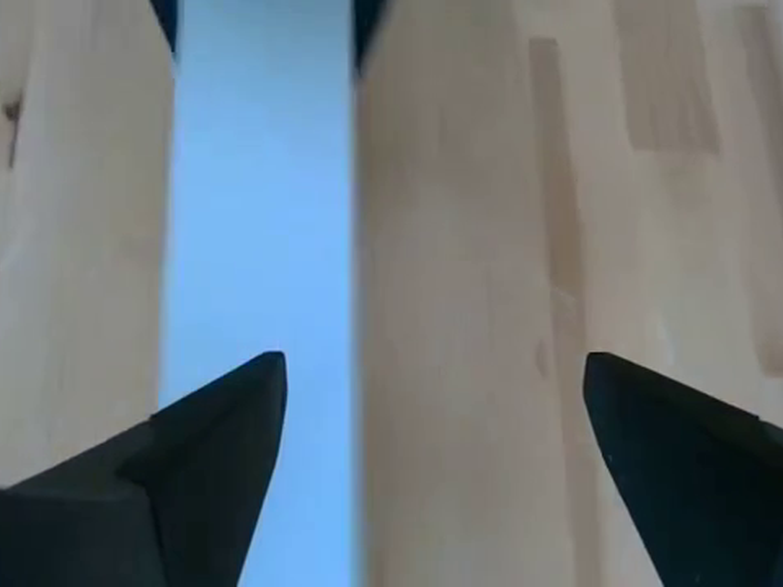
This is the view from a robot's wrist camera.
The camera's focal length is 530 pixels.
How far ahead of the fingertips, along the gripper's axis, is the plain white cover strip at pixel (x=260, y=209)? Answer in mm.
48 millimeters
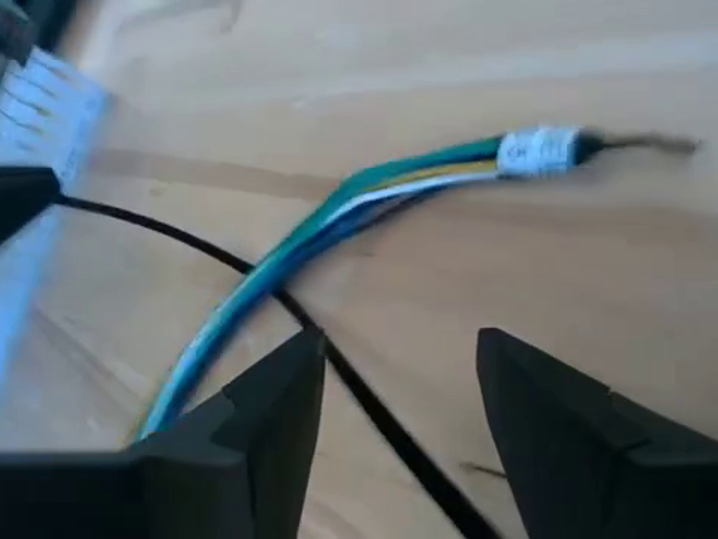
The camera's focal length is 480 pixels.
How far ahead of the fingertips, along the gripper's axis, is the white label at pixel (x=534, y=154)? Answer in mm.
34 millimeters
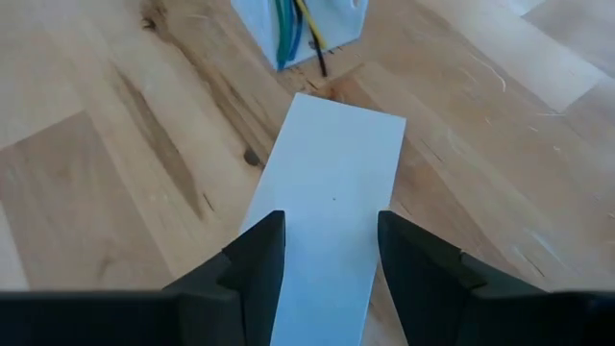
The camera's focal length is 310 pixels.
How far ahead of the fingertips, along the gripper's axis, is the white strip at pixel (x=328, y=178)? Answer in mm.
24 millimeters
